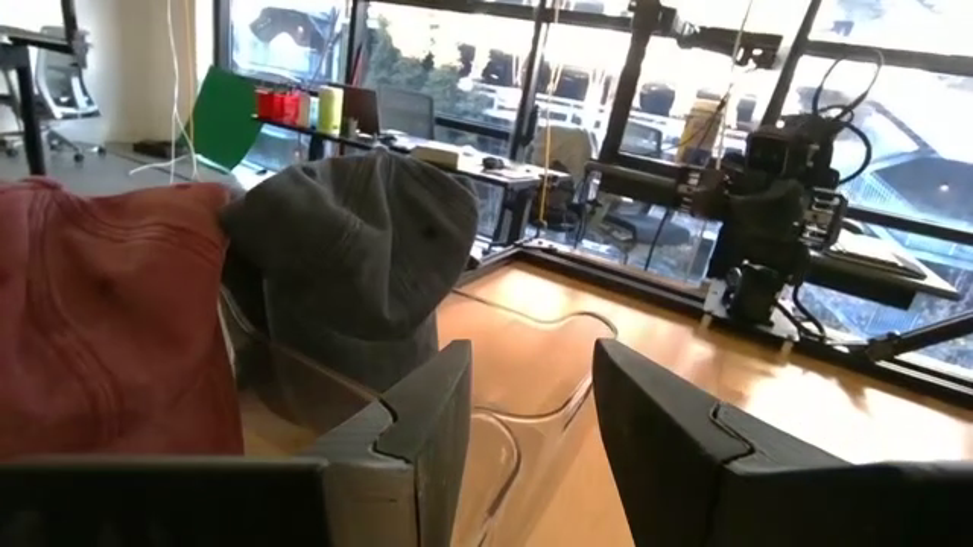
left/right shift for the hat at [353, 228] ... 8.9cm left
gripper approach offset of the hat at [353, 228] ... 17.7cm
